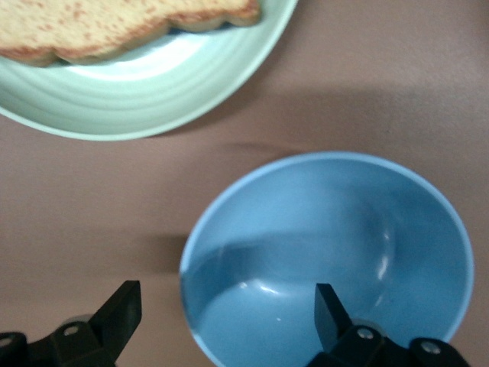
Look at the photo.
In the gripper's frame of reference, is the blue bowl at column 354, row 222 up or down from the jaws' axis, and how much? 40 millimetres up
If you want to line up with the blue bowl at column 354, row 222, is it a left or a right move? right
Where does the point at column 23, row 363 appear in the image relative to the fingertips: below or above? below
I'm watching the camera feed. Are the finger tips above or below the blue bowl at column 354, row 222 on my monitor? below
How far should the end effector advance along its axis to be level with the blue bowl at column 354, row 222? 16 millimetres
